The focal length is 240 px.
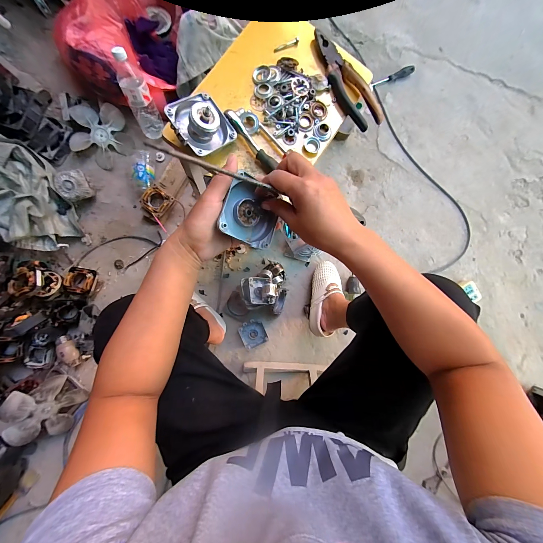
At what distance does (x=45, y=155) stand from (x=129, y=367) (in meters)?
0.843

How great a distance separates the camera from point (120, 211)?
81.0 cm

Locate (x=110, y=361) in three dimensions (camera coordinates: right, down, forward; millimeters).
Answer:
(-191, 107, 289)

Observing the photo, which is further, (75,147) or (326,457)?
(75,147)

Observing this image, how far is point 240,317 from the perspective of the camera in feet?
2.727

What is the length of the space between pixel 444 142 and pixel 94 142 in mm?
1209

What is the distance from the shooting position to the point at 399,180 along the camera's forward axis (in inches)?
35.07

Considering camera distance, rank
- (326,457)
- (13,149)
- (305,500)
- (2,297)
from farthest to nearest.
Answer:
(2,297)
(13,149)
(326,457)
(305,500)

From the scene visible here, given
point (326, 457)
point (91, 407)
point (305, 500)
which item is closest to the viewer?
point (305, 500)

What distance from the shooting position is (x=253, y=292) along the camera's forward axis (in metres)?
0.757

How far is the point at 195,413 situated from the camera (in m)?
0.411

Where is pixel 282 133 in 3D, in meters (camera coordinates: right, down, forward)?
(0.019, -0.236, 0.419)

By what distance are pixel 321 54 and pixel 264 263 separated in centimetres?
55.7

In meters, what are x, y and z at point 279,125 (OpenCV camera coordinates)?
(0.014, -0.251, 0.419)

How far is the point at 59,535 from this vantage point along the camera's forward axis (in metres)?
0.162

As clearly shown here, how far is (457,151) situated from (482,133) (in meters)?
0.123

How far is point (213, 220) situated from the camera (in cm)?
29.0

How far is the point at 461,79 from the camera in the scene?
907 mm

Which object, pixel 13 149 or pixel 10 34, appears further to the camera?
pixel 10 34

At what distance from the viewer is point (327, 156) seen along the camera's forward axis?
34.31 inches

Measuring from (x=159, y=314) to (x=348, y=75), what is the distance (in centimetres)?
49.6

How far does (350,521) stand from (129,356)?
0.263 meters

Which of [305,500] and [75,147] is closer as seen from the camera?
[305,500]
